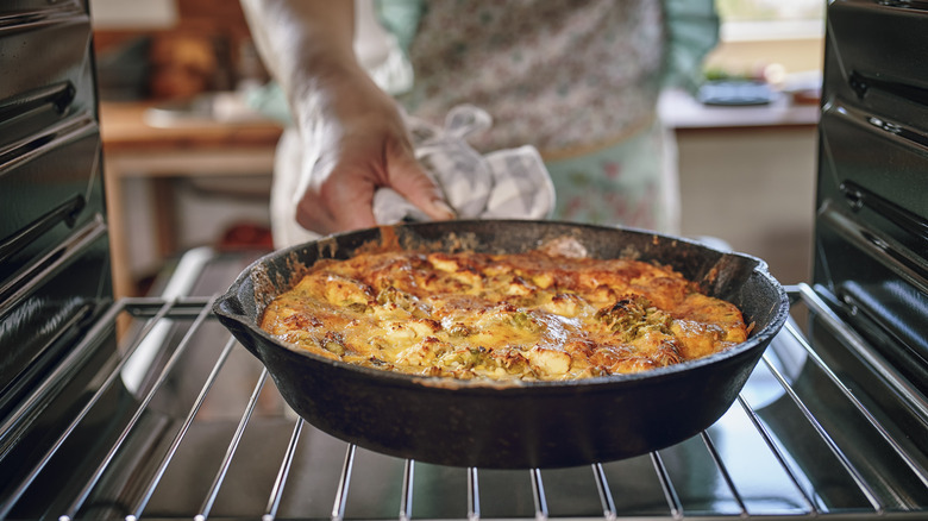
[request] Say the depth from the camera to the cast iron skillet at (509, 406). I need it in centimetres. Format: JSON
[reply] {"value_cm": 59.9}
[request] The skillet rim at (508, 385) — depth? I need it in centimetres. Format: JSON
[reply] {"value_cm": 58.8}
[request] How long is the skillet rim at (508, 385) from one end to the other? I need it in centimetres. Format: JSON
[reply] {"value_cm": 25.6}
